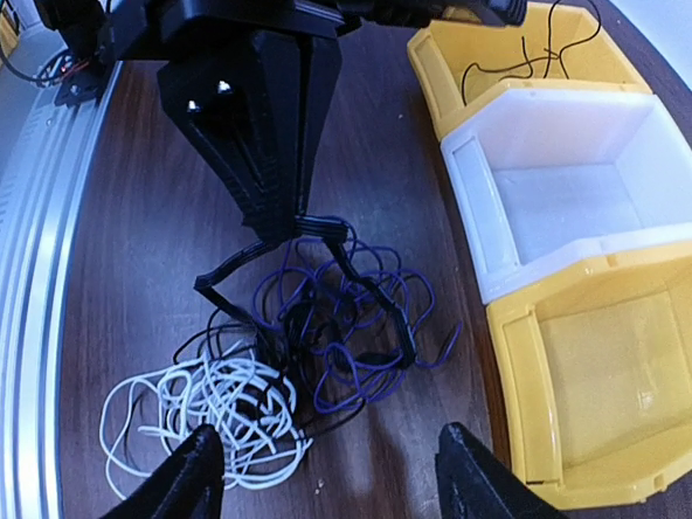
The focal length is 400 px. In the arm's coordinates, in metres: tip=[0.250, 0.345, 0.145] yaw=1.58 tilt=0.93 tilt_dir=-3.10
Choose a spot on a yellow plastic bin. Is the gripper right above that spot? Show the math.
Yellow plastic bin: pixel (592, 340)
Going straight down, the gripper lands at: (341, 445)
Gap right in the picture: about 0.169 m
Gap up in the picture: about 0.046 m
Picture right, in the arm's axes = (cos(yaw), sin(yaw)) = (cos(1.58), sin(1.58)) = (-0.009, 1.000)
Picture up, in the arm's axes = (-sin(yaw), cos(yaw)) = (-1.000, -0.009)
Move = gap right * picture right + gap up * picture up = 0.169 * (-0.009, 1.000) + 0.046 * (-1.000, -0.009) = (-0.048, 0.169) m
New position = tip + move = (0.250, 0.345) + (-0.048, 0.169) = (0.202, 0.514) m
Length of the move = sqrt((-0.048)^2 + 0.169^2) = 0.176 m
Lined up (within 0.02 m)? 0.176 >= 0.02, so no
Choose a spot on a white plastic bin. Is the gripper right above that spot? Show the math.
White plastic bin: pixel (568, 177)
Going straight down, the gripper lands at: (341, 445)
Gap right in the picture: about 0.192 m
Gap up in the picture: about 0.178 m
Picture right, in the arm's axes = (cos(yaw), sin(yaw)) = (cos(1.58), sin(1.58)) = (-0.009, 1.000)
Picture up, in the arm's axes = (-sin(yaw), cos(yaw)) = (-1.000, -0.009)
Move = gap right * picture right + gap up * picture up = 0.192 * (-0.009, 1.000) + 0.178 * (-1.000, -0.009) = (-0.180, 0.190) m
New position = tip + move = (0.250, 0.345) + (-0.180, 0.190) = (0.070, 0.535) m
Length of the move = sqrt((-0.180)^2 + 0.190^2) = 0.262 m
Lined up (within 0.02 m)? 0.262 >= 0.02, so no
